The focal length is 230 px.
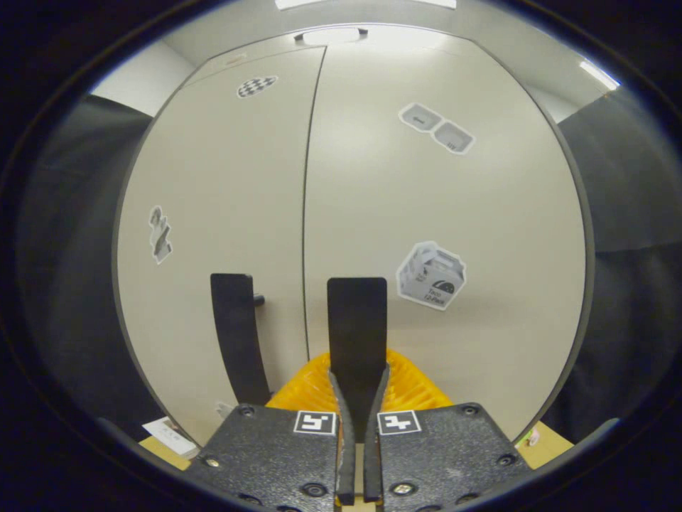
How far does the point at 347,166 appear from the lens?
0.153 metres

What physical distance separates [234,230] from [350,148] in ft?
0.371

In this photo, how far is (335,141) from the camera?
155 mm

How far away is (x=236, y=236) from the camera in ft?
0.533

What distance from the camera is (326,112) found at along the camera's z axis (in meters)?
0.158

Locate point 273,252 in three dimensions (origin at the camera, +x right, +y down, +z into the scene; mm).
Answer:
(-48, -3, 159)

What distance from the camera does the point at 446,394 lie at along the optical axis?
0.137 metres

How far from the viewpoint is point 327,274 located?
0.153 metres

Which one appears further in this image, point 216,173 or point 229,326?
point 216,173

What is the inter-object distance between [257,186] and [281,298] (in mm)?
98

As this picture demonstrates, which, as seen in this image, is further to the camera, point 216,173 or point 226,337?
point 216,173

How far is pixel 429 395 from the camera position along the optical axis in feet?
0.241

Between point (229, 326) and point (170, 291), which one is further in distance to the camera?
point (170, 291)

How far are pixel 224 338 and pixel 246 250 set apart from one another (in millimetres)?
74

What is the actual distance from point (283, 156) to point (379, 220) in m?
0.096

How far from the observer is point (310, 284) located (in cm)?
15.5

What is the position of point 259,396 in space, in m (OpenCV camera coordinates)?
(-0.061, 0.112, 0.126)
